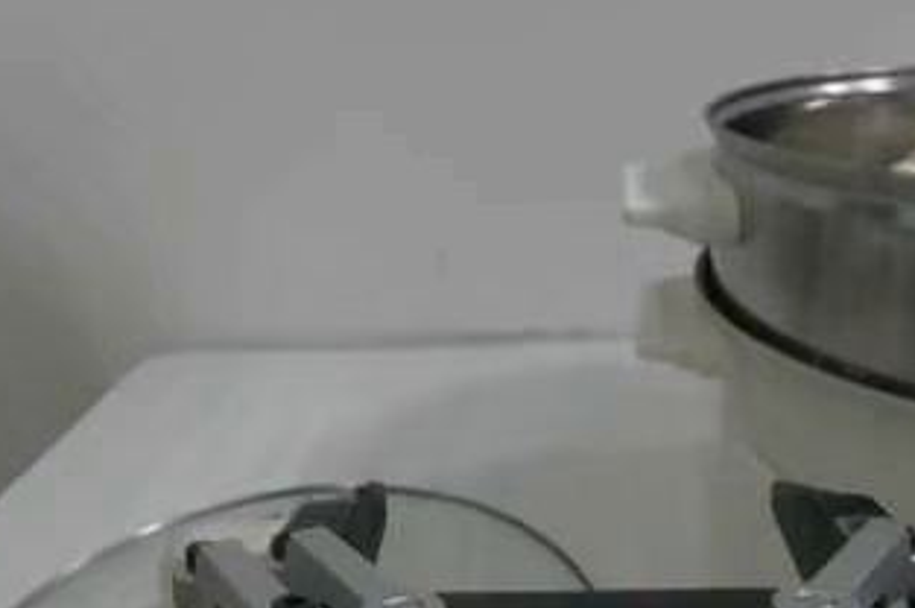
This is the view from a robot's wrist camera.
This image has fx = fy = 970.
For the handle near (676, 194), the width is 4 cm.
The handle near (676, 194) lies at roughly 38 cm from the camera.
